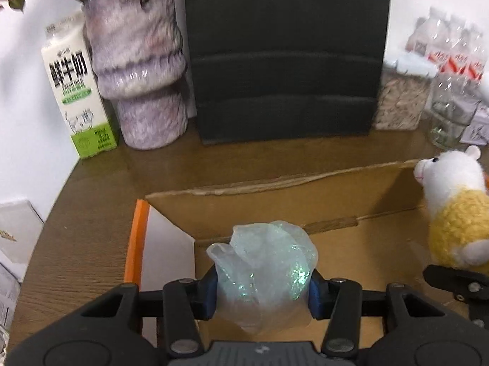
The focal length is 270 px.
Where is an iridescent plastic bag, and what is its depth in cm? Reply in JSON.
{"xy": [266, 264], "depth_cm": 12.3}
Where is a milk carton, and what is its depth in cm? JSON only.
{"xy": [65, 54], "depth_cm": 24.4}
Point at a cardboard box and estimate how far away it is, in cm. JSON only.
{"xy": [365, 218], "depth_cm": 26.0}
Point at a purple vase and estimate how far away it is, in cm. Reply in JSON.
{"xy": [132, 31], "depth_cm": 23.1}
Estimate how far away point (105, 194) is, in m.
0.301
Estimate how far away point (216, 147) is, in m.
0.360
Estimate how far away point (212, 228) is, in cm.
23.1
